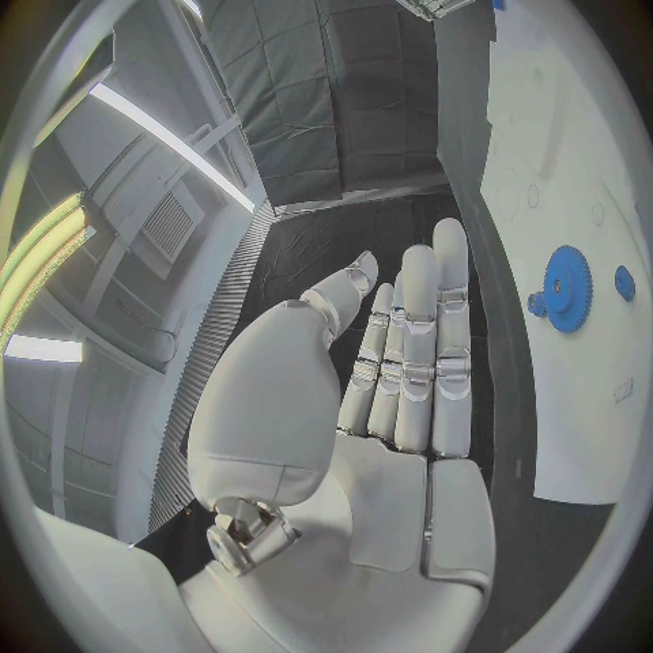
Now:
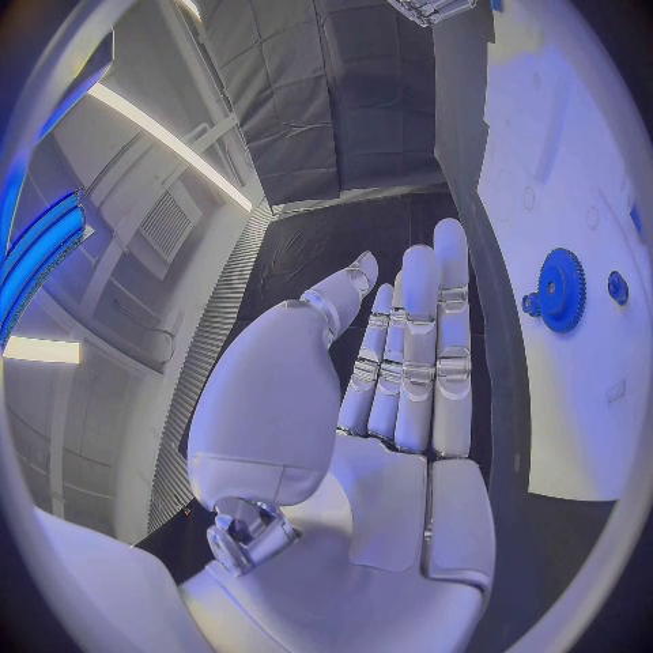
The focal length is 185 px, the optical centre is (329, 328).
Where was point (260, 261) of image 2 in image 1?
[262, 262]
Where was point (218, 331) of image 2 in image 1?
[219, 331]
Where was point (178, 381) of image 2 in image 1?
[180, 381]
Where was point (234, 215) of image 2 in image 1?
[237, 216]
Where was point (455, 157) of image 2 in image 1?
[457, 157]
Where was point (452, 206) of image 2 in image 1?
[454, 206]
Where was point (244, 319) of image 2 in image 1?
[245, 319]
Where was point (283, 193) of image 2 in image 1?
[285, 195]
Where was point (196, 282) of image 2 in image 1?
[198, 282]
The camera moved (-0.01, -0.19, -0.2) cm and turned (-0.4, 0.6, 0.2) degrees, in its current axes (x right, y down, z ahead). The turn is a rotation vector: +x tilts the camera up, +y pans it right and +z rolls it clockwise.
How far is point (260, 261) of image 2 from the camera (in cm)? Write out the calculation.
Match in image 1: (262, 262)
Lens distortion: too large to triangulate
Estimated depth ≈ 129.6 cm
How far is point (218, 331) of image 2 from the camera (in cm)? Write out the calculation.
Match in image 1: (219, 331)
Lens distortion: too large to triangulate
Estimated depth ≈ 112.9 cm
